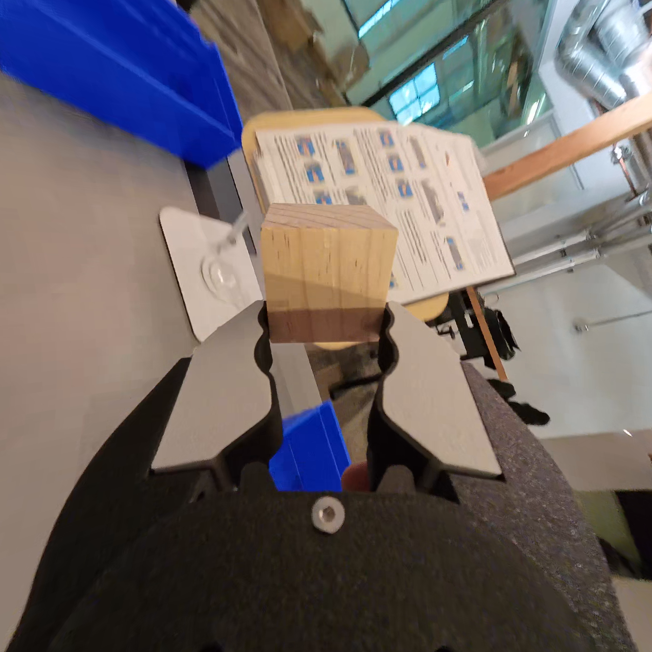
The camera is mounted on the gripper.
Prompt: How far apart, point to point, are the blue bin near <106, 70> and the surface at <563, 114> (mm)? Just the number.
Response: 4288

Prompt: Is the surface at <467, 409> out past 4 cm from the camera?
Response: Yep.

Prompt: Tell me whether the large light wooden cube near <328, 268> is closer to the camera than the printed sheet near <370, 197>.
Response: Yep.

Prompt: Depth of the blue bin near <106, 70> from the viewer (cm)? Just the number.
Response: 31.7

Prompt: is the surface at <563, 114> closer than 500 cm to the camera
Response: Yep.

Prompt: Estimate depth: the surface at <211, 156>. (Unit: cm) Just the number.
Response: 49.0

